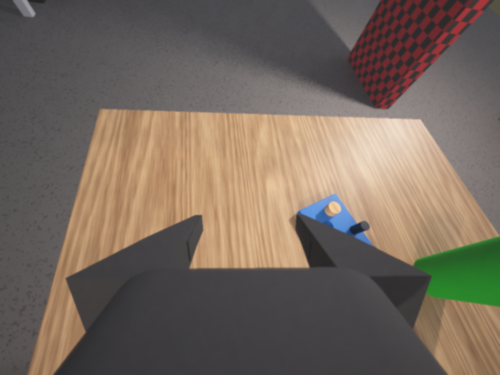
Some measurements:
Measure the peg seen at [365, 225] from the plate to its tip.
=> About 0.024 meters
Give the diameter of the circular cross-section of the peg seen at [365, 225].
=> About 0.013 meters
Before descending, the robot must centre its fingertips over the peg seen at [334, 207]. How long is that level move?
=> About 0.151 meters
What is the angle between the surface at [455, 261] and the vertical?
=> About 6°
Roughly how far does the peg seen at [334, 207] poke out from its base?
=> About 0.012 meters
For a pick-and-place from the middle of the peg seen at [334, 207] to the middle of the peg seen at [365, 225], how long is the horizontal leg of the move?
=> About 0.041 meters
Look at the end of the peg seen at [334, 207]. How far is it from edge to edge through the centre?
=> About 0.018 meters
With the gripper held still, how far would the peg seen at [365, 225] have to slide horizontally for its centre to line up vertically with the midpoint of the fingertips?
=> About 0.172 meters
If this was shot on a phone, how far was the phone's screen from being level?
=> About 29°
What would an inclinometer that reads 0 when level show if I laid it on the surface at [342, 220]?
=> About 0°
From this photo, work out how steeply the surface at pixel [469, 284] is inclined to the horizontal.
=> About 84°
